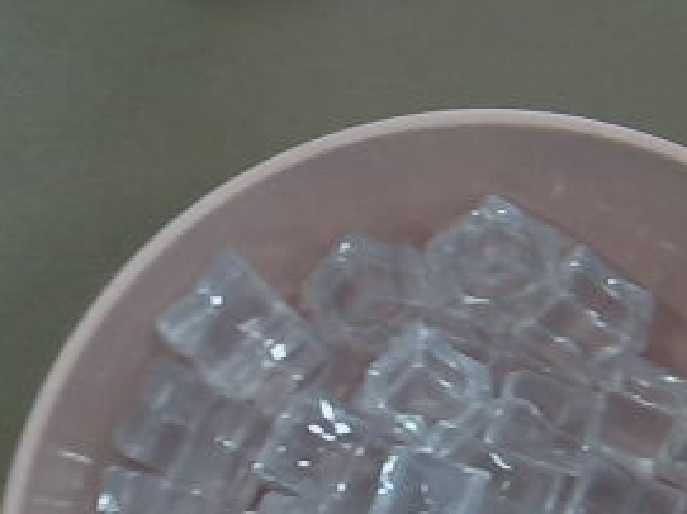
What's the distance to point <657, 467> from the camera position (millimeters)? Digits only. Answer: 291
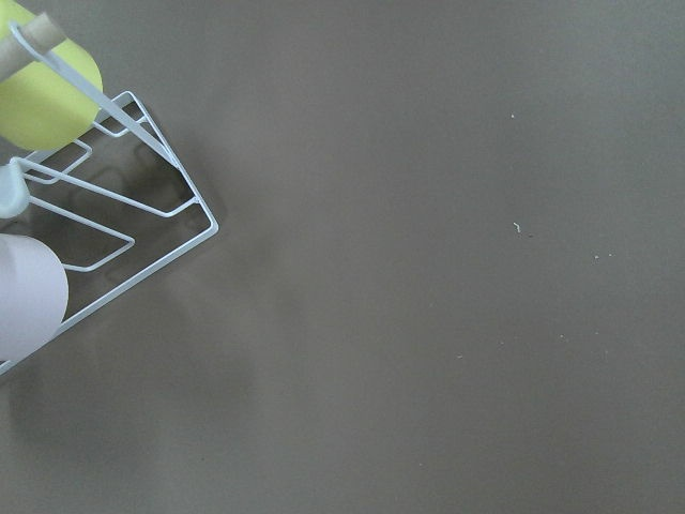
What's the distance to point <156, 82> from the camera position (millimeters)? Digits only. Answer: 406
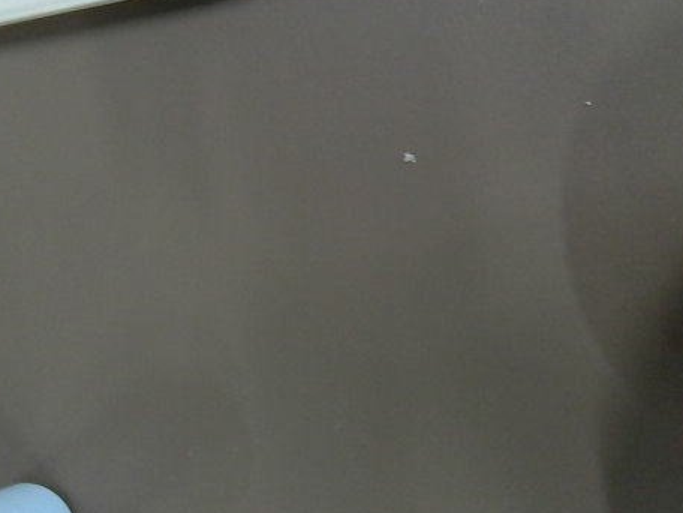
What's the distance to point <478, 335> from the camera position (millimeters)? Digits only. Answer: 327
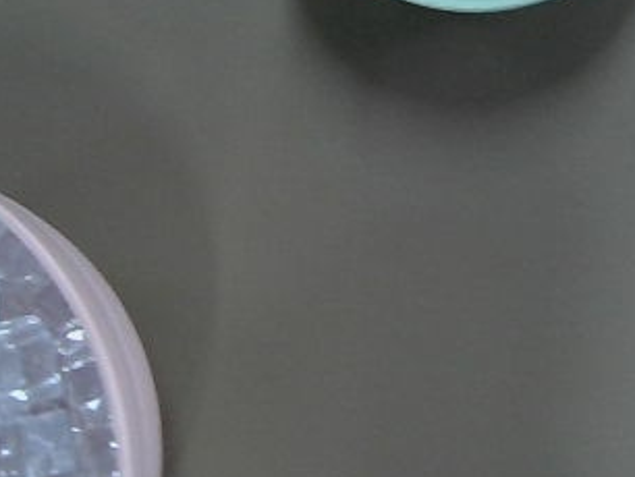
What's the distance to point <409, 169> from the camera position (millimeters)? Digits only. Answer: 355
